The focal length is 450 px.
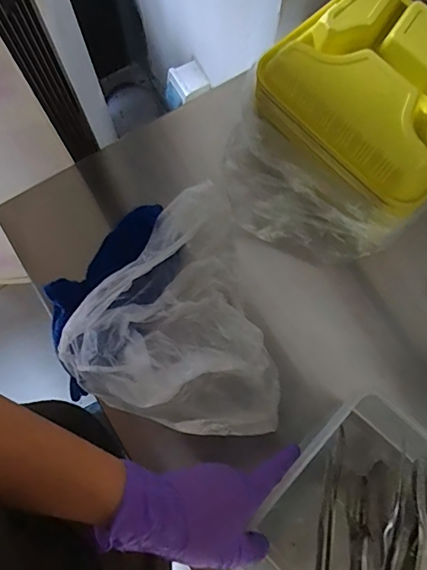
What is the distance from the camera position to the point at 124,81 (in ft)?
4.864

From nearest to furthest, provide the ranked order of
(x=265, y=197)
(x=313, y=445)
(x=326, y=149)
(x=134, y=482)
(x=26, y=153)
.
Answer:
(x=134, y=482) → (x=313, y=445) → (x=326, y=149) → (x=265, y=197) → (x=26, y=153)

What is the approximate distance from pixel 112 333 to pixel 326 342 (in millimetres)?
248

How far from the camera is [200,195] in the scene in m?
0.481

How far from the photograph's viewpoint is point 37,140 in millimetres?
708

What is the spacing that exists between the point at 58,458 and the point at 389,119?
40.9cm

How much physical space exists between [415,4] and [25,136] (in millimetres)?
550

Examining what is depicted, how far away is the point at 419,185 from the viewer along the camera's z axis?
1.439 feet

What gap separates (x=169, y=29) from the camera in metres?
1.192

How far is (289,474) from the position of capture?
0.394m

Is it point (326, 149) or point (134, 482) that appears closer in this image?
point (134, 482)

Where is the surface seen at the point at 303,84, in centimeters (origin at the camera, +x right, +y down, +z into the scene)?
(9.2, -20.5, 46.2)

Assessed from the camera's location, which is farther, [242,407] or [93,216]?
[93,216]

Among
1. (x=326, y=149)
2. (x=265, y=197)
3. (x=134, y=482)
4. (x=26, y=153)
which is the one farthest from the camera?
(x=26, y=153)

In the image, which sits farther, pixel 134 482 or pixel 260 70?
pixel 260 70

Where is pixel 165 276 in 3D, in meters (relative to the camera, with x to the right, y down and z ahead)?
(-0.053, -0.010, 0.499)

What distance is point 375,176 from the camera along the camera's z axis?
447 millimetres

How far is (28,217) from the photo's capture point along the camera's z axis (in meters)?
0.583

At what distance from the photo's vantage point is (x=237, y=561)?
342mm

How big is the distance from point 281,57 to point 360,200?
17.0cm

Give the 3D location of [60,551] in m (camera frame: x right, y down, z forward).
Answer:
(-0.104, 0.181, 0.307)

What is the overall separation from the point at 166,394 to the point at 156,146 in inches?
13.34

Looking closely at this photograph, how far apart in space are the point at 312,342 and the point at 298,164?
0.660ft
